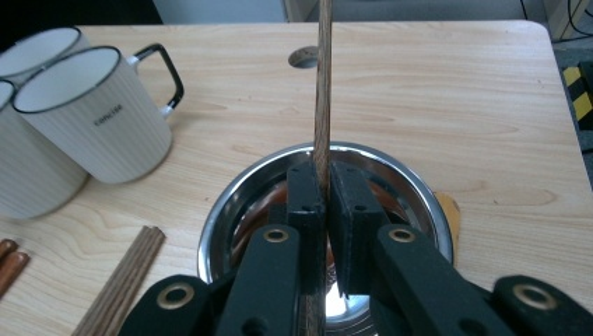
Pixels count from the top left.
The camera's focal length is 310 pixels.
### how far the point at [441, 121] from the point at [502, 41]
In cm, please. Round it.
Just about 14 cm.

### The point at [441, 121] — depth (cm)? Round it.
The camera is 27 cm from the point at [441, 121].

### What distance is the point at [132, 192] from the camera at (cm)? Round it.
Maybe 28 cm.

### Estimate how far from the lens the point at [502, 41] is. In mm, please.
Maybe 321 mm.

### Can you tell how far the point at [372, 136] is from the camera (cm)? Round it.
27 cm, roughly.

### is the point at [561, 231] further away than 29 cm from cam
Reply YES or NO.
NO

